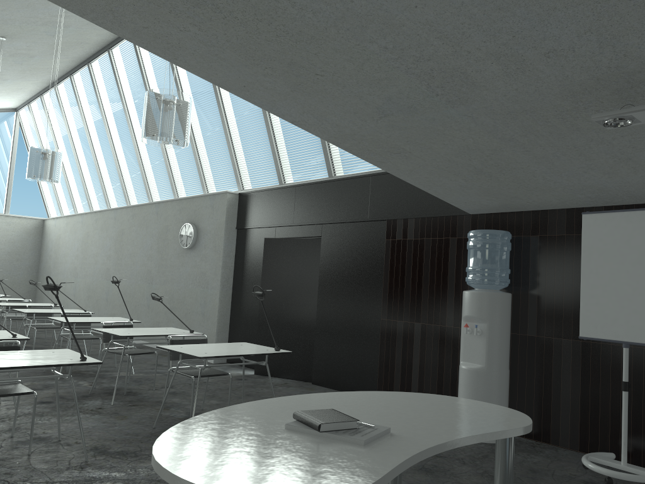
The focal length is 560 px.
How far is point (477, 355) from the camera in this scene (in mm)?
4754

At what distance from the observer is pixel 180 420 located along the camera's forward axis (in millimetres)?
4831

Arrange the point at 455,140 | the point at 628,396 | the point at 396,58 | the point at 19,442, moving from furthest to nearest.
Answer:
the point at 628,396
the point at 19,442
the point at 455,140
the point at 396,58

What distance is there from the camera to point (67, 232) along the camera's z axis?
1320 cm

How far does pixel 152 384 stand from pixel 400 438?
505 cm

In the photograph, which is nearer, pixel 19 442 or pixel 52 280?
pixel 52 280

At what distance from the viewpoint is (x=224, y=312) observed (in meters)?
8.23

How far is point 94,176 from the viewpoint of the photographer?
12183 mm

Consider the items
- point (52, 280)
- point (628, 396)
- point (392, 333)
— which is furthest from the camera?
point (392, 333)

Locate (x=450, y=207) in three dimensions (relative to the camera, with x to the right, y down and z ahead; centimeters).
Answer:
(128, -35, 562)

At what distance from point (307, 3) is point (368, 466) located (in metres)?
1.97

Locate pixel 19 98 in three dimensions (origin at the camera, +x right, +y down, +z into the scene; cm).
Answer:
(-729, -344, 1342)

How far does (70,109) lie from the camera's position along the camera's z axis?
12.2 m

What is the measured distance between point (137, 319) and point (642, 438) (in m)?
8.17

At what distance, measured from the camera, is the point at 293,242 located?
7.26 metres

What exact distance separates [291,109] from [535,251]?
2598 mm

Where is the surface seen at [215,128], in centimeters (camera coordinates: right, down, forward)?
(-163, -173, 848)

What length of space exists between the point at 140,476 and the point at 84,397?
238cm

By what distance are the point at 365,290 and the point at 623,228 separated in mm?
2944

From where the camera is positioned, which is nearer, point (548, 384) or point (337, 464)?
point (337, 464)

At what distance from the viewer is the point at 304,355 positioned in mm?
7042

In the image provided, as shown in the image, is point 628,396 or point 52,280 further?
point 628,396

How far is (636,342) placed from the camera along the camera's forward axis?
3.90 metres
